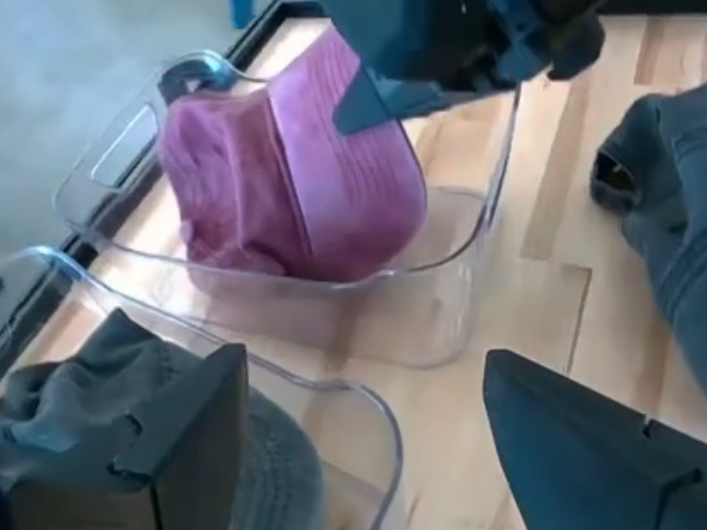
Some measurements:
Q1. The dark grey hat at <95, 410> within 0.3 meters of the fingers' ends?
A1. Yes

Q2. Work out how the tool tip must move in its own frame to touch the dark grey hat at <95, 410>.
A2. Left by 0.116 meters, down by 0.092 meters and forward by 0.123 meters

